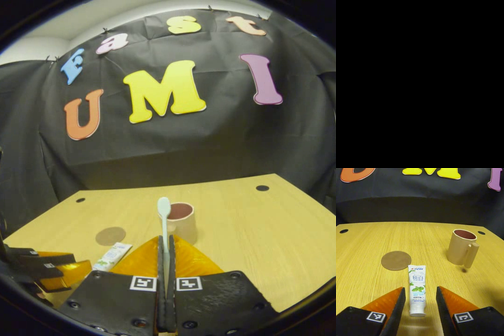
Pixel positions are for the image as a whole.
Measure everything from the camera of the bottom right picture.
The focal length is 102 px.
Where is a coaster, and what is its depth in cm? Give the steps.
Location: (396, 260)
Endpoints: (380, 260), (411, 260)
Apparent size = 411 - 380 = 31 px
Real size ≈ 9.4 cm
Depth = focal length · real size / apparent size = 102 · 9.4 / 31 = 30.9 cm
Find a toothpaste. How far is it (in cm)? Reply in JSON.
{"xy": [416, 290], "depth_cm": 18.2}
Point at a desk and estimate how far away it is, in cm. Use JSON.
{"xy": [347, 274], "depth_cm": 21.9}
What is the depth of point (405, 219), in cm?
63.6
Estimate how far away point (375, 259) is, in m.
0.292
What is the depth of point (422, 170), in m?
0.441
